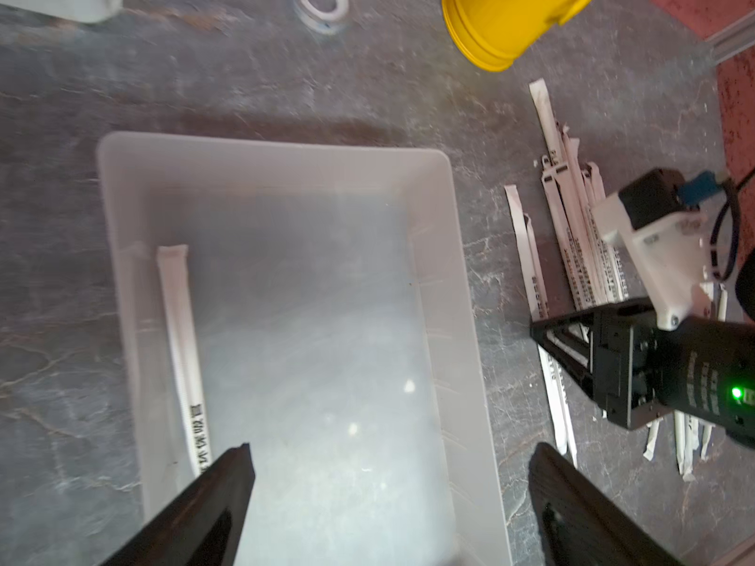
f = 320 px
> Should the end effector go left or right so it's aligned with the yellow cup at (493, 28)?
The yellow cup at (493, 28)? right.
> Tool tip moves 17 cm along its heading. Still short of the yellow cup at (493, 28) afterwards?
yes
